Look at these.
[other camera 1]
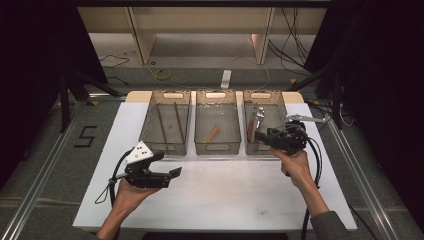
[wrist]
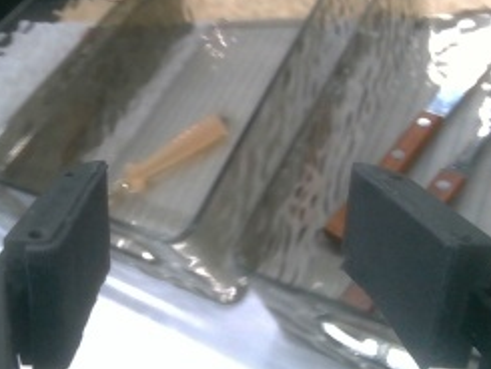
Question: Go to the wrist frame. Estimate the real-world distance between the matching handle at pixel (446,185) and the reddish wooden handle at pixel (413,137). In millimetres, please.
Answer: I'd say 33 millimeters.

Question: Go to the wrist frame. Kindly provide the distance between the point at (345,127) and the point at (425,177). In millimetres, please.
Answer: About 53 millimeters.

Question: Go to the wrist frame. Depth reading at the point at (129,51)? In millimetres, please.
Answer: It's about 333 millimeters away.

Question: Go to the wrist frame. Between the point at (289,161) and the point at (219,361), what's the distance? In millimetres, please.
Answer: Close to 110 millimeters.

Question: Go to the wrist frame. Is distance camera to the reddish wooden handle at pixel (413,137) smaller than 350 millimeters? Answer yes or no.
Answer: yes

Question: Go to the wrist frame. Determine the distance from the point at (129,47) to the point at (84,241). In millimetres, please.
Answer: Estimated: 288 millimeters.

